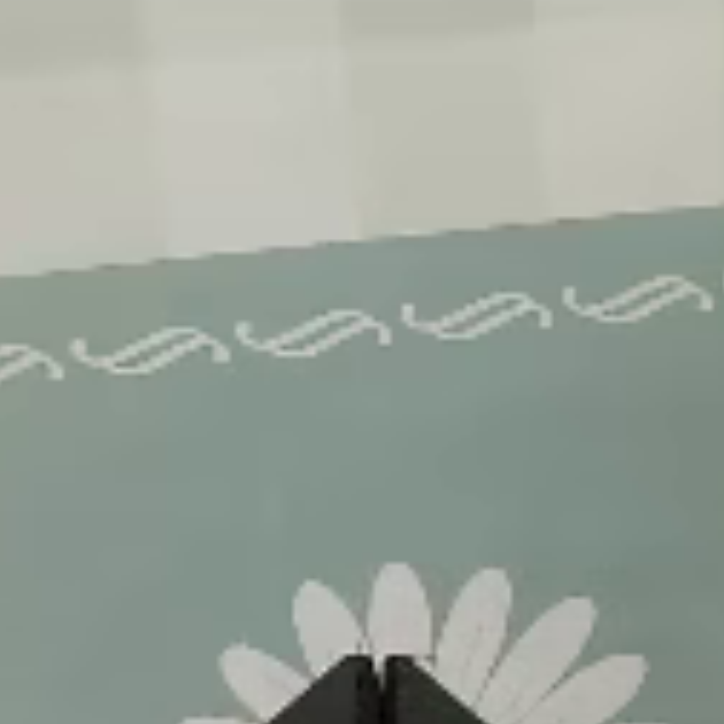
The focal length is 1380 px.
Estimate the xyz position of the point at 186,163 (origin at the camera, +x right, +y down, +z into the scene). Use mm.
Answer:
(-36, -41, 291)

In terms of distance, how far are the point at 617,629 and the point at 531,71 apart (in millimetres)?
127

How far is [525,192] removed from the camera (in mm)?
297

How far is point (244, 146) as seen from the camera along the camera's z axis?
0.954 ft

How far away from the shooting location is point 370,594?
0.31 meters

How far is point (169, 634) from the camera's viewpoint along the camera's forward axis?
30.8cm

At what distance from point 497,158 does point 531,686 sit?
4.76 inches

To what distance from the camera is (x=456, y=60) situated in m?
0.29

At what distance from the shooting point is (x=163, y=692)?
0.31 meters

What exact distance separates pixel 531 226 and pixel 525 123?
0.02 metres

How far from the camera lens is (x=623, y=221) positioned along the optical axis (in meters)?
0.30

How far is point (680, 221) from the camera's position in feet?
0.99

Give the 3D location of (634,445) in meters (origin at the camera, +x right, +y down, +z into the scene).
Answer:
(0.061, 0.019, 0.309)

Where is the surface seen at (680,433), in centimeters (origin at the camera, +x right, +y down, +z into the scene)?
(7.2, 1.6, 30.9)

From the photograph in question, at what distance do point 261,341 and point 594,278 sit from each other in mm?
73

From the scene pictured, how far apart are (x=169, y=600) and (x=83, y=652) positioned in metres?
0.02

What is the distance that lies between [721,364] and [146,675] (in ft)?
0.48

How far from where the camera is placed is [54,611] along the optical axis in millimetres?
305
